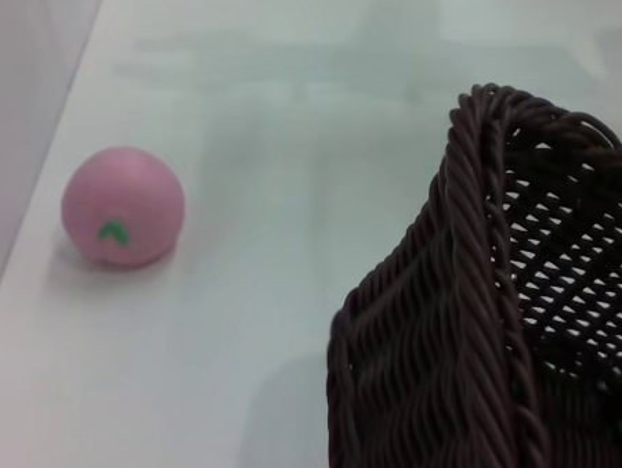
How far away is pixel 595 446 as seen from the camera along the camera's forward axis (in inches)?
15.02

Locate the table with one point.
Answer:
[310,72]

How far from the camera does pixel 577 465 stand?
1.223 feet

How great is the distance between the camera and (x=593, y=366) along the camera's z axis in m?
0.398

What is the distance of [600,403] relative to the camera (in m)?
0.395

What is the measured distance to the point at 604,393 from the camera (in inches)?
15.59
